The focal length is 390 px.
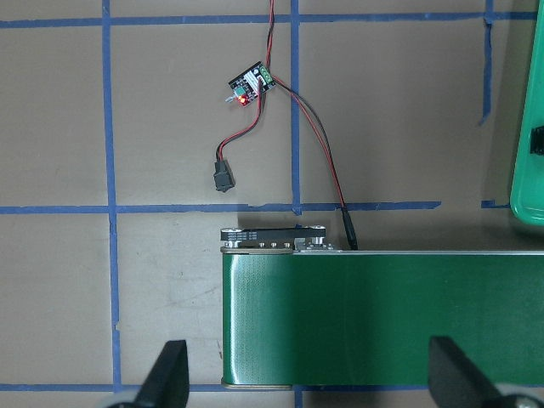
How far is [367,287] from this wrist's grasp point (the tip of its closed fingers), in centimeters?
29.6

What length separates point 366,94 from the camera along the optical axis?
506 mm

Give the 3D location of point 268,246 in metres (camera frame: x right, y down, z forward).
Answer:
(-0.009, 0.051, 0.460)

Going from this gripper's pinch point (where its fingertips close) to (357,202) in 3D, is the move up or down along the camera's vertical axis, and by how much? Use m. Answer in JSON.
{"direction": "up", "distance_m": 0.059}

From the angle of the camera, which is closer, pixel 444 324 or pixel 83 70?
pixel 444 324

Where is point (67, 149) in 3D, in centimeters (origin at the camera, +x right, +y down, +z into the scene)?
(-27.3, -7.1, 51.6)

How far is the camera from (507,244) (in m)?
0.511

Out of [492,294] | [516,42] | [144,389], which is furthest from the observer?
[516,42]

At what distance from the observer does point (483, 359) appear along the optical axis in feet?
1.452

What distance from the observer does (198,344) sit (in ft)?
1.720

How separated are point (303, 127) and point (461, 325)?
0.299 metres

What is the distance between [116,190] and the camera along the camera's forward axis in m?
0.517

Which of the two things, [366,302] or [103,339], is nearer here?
[366,302]

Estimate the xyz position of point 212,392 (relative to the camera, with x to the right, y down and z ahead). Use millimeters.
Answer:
(-85, 254, 527)

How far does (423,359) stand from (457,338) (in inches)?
1.77

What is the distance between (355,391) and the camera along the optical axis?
0.523m

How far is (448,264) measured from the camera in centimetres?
43.9

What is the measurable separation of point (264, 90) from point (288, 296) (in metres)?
0.257

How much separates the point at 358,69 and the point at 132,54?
11.52 inches

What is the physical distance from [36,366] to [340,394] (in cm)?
41.1

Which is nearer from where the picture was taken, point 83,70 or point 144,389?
point 144,389

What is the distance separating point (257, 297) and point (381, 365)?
159mm

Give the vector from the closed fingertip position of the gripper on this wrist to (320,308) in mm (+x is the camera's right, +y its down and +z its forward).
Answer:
(39, 59, 281)

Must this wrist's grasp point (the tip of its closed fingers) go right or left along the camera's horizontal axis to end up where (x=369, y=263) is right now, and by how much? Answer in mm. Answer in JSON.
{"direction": "right", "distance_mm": 93}

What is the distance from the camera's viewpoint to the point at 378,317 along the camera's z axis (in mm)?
441

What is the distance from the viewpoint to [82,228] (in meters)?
0.520

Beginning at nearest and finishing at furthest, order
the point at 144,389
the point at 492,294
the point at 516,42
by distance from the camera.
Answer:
1. the point at 144,389
2. the point at 492,294
3. the point at 516,42
